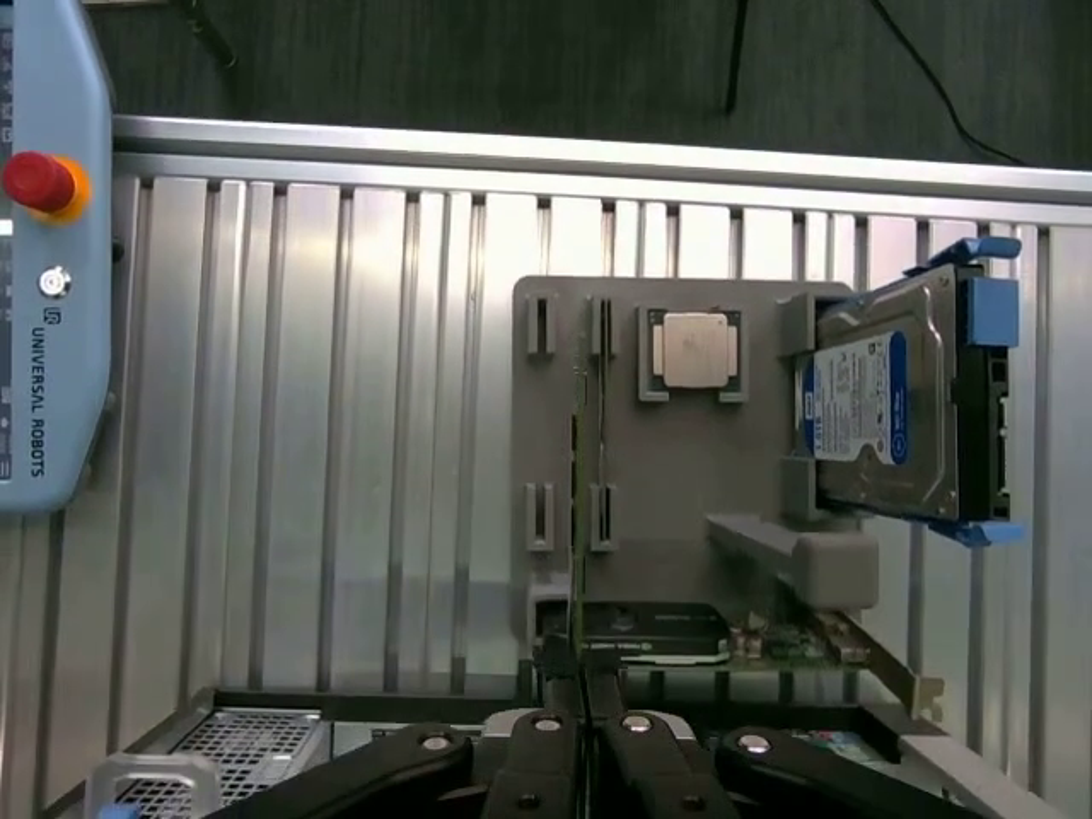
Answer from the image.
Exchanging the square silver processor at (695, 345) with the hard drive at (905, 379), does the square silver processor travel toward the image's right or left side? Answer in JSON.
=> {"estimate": "right"}
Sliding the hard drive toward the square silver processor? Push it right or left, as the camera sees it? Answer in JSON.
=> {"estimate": "left"}
